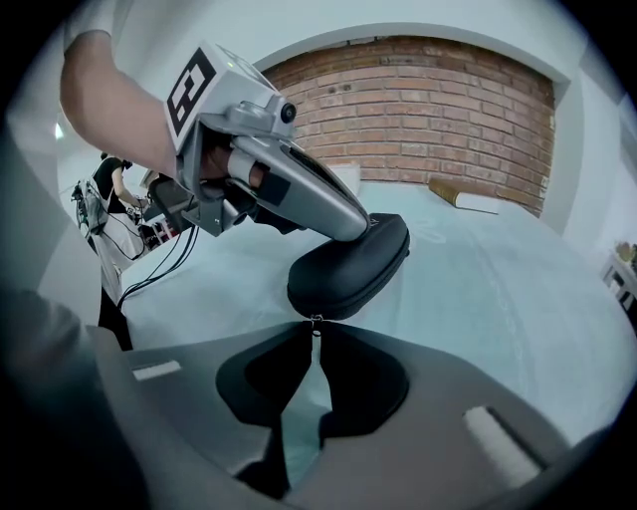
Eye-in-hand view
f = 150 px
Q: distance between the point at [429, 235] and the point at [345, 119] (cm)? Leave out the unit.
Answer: 65.3
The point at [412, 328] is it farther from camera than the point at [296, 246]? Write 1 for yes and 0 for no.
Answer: 0
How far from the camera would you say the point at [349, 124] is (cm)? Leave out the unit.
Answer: 55.2
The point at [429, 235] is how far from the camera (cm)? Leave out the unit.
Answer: 22.2
